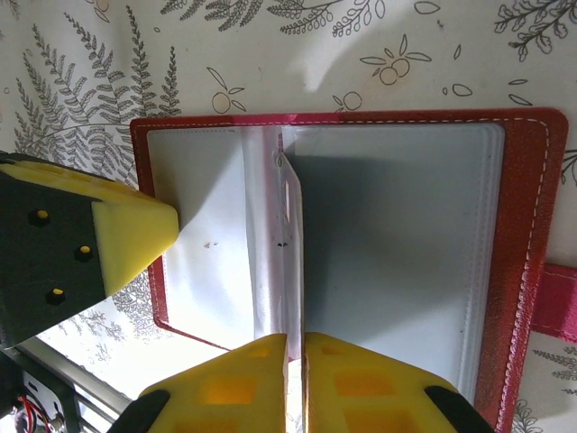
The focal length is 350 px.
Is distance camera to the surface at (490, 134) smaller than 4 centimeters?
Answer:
no
